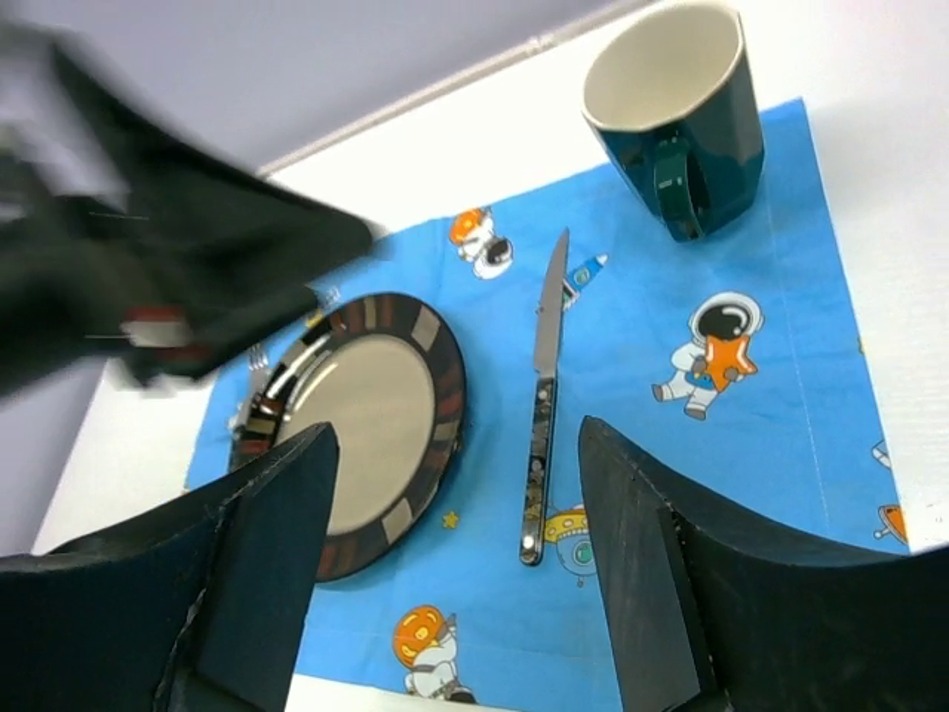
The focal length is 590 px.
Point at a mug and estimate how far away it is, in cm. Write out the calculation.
Location: (670, 107)
Opposite edges: (598, 137), (757, 107)
Apparent span = sqrt((757 - 598)^2 + (137 - 107)^2) = 162 px
Actual span: about 8.1 cm
Depth = focal length * actual span / apparent span = 590 * 8.1 / 162 = 29.5 cm
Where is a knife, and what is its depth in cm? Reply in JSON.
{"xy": [552, 297], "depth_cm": 41.0}
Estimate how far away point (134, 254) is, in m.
0.18
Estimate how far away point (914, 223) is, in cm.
30.3
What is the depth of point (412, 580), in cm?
37.5
